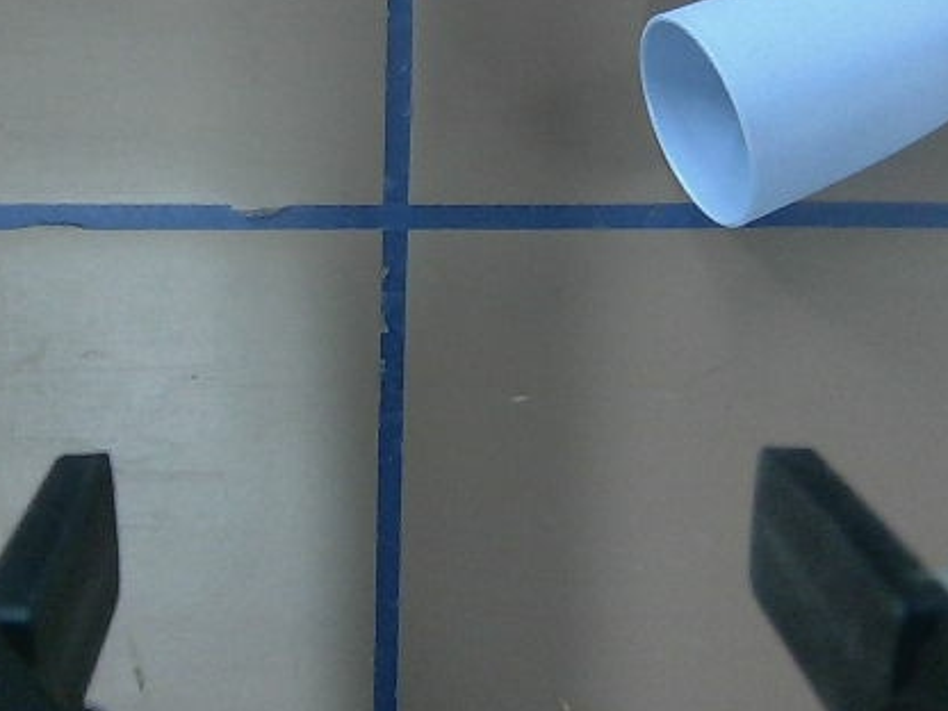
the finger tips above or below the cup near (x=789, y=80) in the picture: Below
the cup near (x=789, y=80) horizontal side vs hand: Right
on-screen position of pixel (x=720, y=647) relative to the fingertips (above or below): Below
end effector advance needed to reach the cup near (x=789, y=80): 191 mm
